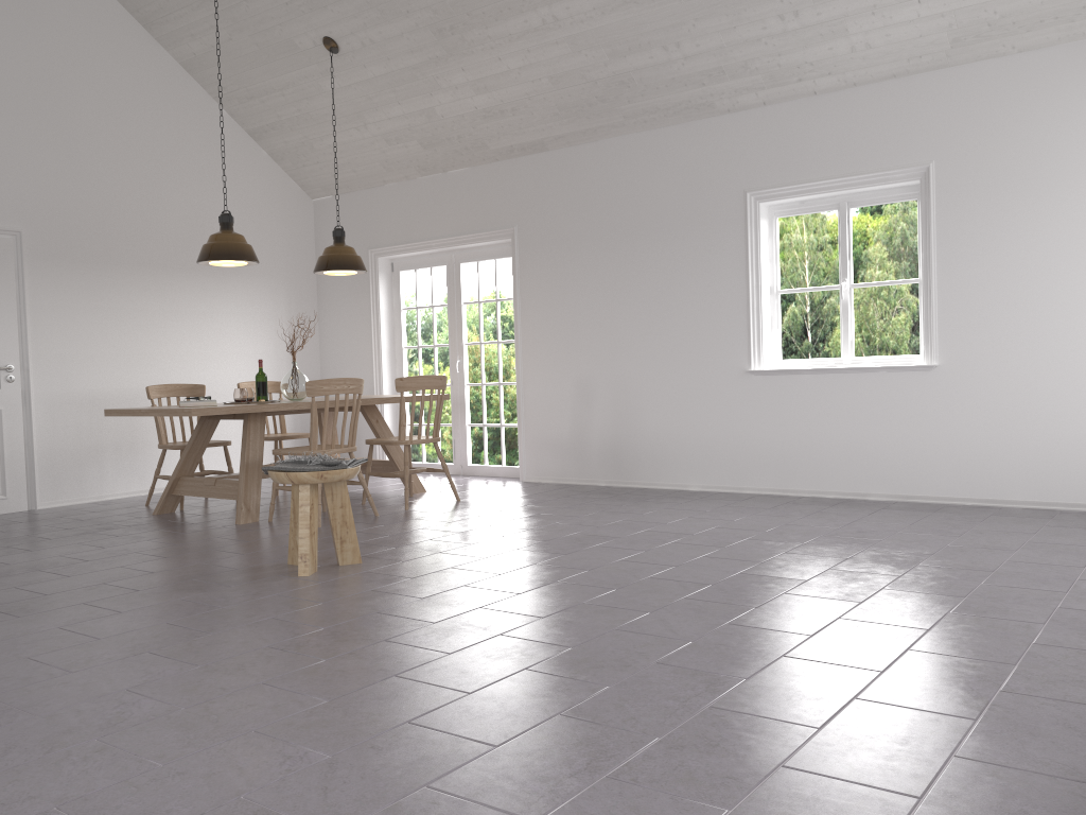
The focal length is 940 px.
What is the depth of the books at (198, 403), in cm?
622.3
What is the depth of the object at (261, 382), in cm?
659.2
